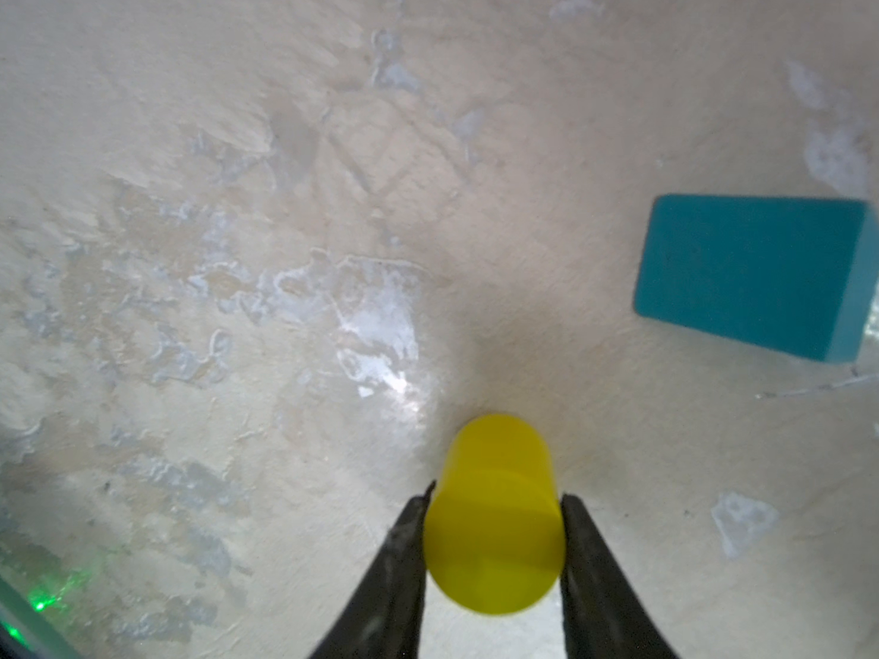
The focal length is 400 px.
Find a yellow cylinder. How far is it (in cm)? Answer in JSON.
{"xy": [495, 523], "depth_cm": 8.1}
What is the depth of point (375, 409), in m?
0.11
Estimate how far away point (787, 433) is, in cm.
10.6
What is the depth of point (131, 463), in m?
0.12
